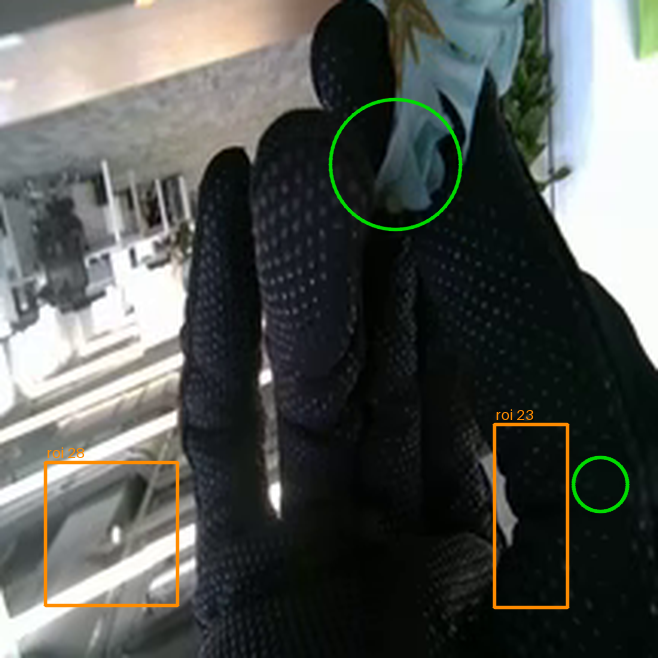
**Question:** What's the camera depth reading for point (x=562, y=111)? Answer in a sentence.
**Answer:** The depth is 2.46 meters.

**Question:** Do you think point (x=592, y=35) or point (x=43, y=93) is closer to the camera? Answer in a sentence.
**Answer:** That's point (x=43, y=93).

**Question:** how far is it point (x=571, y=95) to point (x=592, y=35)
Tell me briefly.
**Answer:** Approximately 0.24 meters.

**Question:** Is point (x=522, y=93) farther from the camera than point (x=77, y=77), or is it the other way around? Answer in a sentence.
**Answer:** It would be point (x=522, y=93).

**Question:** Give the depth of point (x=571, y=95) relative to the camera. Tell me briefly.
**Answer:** Depth: 2.40 meters.

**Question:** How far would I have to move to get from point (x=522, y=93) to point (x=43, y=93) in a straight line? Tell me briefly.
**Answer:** Looks like 2.83 meters.

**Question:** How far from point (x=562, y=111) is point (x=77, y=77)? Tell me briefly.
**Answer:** 2.98 meters or so.

